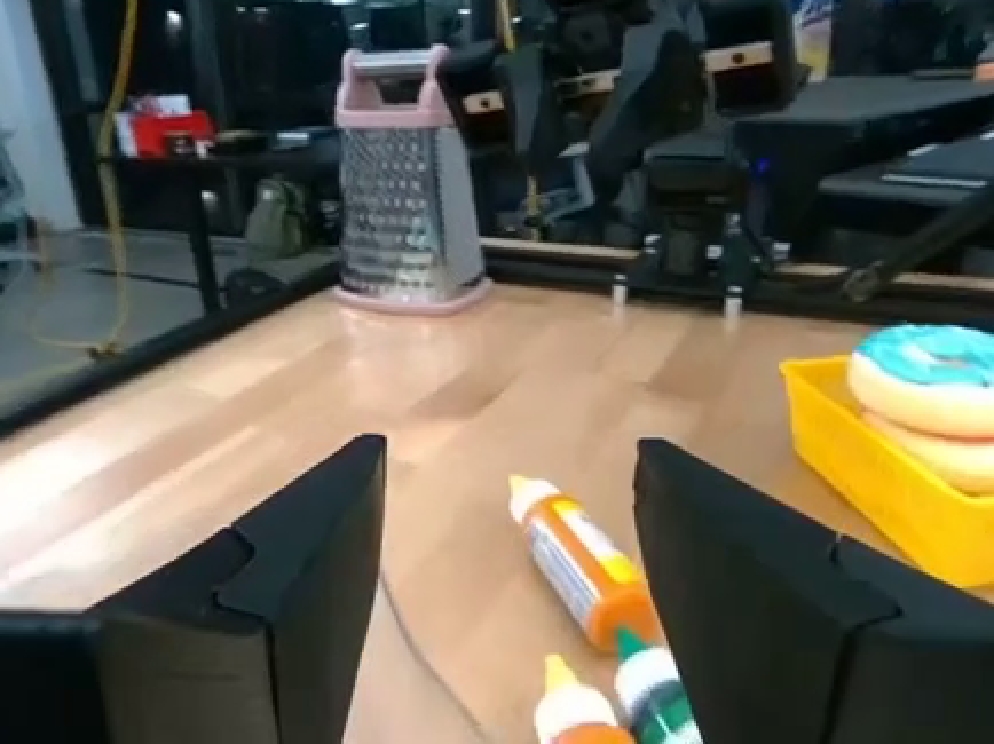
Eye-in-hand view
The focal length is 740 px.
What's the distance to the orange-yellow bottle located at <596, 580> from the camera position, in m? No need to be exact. 0.31 meters
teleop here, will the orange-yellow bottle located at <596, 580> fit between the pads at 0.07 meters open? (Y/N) Y
